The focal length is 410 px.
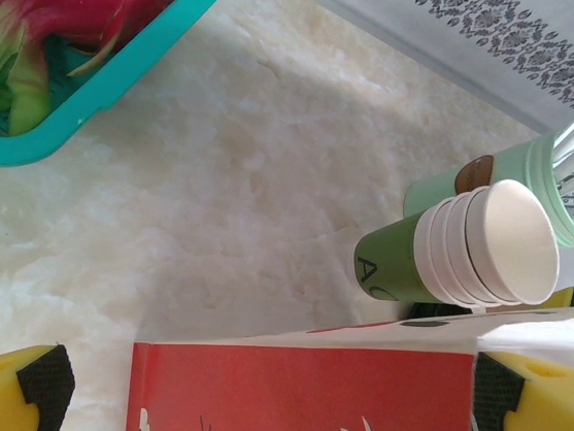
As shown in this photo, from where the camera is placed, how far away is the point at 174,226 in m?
0.318

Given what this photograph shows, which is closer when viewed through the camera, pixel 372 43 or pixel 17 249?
pixel 17 249

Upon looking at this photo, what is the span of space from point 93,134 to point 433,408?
0.301m

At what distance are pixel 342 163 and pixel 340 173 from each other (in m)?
0.012

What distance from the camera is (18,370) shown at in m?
0.074

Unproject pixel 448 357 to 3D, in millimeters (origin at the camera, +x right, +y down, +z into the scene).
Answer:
(30, 26, 75)

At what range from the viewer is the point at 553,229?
0.344 metres

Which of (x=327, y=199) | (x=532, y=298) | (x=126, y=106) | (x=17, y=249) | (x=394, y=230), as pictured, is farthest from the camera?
(x=327, y=199)

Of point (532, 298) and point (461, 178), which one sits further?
point (461, 178)

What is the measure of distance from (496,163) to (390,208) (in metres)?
0.113

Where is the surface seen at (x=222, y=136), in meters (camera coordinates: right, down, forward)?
(-0.058, -0.070, 0.360)

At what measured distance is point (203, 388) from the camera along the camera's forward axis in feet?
0.543

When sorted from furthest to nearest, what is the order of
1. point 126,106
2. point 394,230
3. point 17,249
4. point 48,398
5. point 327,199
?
point 327,199 → point 394,230 → point 126,106 → point 17,249 → point 48,398

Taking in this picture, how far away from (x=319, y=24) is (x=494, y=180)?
253 mm

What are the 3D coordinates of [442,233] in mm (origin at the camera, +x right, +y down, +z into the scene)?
(112, 13, 297)

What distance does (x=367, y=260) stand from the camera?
1.218 feet

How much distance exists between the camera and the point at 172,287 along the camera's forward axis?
1.005ft

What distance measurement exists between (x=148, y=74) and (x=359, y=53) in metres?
0.261

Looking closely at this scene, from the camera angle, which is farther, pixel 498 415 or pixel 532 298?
pixel 532 298

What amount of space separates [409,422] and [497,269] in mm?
214

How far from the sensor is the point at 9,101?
25.9 centimetres

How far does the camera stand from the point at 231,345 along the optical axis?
0.493 feet

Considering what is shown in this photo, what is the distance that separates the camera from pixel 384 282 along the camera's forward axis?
1.165 feet
